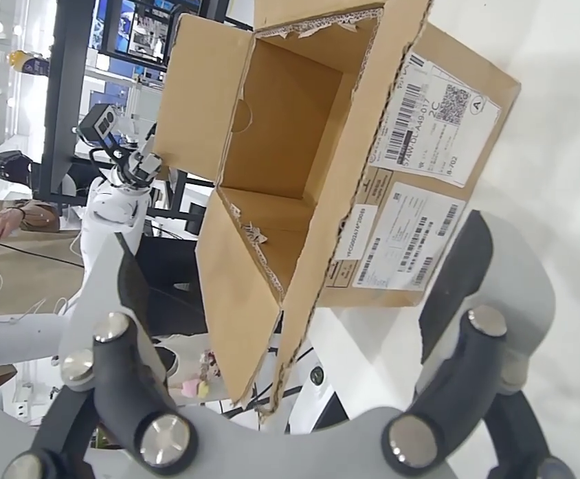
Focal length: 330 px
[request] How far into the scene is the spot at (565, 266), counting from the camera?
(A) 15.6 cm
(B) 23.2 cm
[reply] B
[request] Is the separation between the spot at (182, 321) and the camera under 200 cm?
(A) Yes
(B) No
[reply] A
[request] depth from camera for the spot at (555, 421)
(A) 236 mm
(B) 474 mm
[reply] A
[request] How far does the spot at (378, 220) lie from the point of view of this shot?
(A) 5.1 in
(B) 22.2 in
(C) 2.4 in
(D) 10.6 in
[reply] D
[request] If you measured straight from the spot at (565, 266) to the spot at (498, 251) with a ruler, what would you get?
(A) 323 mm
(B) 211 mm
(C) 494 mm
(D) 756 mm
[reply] B
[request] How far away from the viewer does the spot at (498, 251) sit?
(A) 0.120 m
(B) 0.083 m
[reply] B
